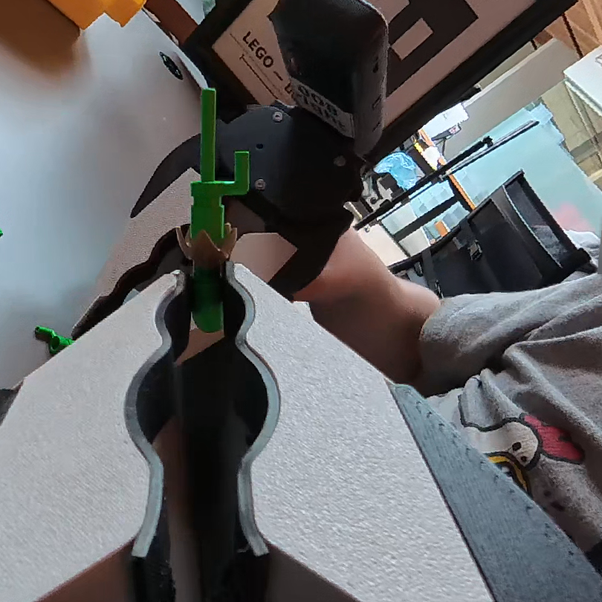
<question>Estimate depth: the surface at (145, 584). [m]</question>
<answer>Somewhere near 0.069 m.</answer>
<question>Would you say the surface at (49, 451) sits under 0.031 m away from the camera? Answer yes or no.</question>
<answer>No.</answer>
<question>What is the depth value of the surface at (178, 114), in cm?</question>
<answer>Estimated at 57.8 cm.</answer>
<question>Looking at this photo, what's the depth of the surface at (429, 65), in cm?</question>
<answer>About 65.9 cm.</answer>
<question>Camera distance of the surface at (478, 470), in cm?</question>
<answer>Looks like 8.4 cm.</answer>
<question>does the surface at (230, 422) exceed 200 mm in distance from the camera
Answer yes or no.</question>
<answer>Yes.</answer>
